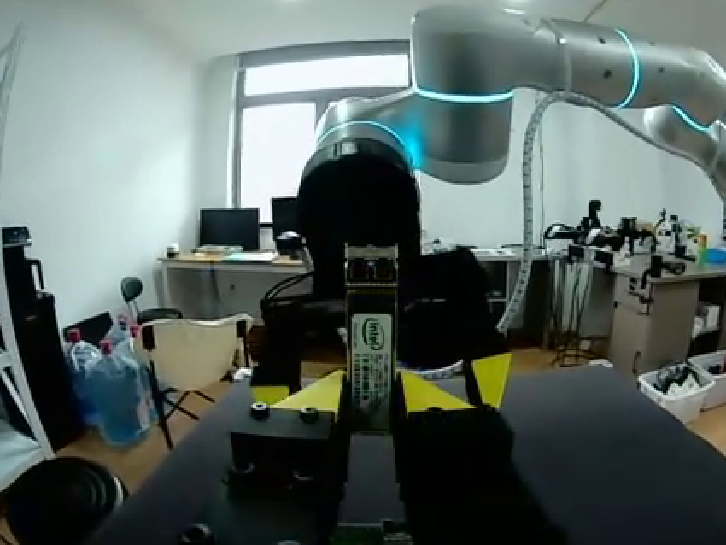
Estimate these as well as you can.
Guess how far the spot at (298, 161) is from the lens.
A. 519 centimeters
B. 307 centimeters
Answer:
B
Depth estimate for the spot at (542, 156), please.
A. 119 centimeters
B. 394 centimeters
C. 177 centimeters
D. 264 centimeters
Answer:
D
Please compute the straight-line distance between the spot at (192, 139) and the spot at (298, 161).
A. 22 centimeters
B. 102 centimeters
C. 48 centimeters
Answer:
B
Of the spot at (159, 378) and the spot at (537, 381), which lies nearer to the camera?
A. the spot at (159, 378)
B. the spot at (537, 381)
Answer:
B
